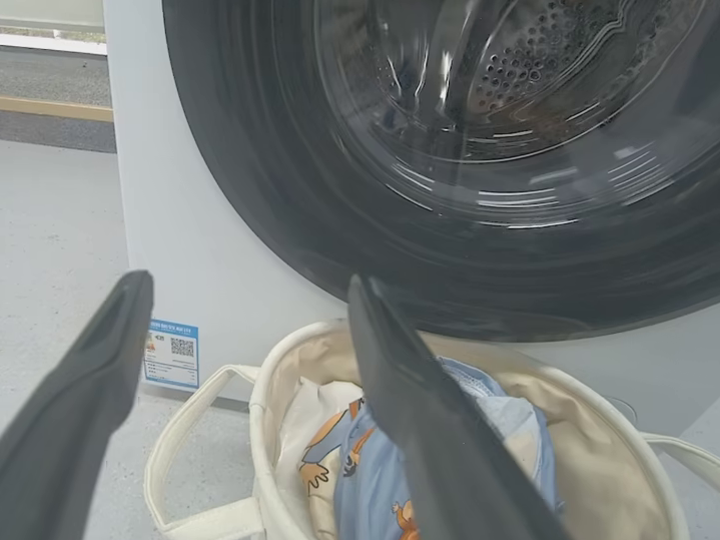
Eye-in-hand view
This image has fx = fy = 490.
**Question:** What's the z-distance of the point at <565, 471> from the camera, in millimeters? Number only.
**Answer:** 477

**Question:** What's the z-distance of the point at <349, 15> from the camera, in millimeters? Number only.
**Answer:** 344

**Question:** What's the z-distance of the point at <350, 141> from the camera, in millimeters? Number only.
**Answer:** 393

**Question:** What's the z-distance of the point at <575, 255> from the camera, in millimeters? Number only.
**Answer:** 408

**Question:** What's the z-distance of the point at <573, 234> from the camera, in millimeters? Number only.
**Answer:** 407

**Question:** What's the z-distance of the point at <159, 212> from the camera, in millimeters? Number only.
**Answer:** 425

